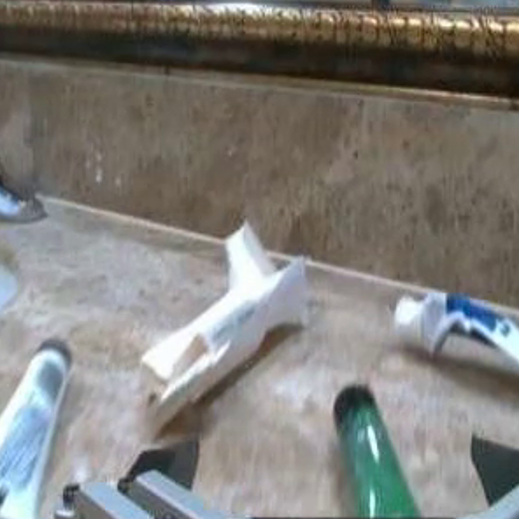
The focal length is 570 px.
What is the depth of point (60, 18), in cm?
64.0
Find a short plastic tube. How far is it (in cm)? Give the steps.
Position in the image: (372, 469)
Edge pixels: (348, 465), (394, 447)
Apparent size = sqrt((394 - 348)**2 + (465 - 447)**2) = 49 px
Physical size ~ 2.3 cm
Distance = focal length * physical size / apparent size = 570 * 2.3 / 49 = 26.8 cm
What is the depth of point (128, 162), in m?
0.635
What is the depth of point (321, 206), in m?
0.537
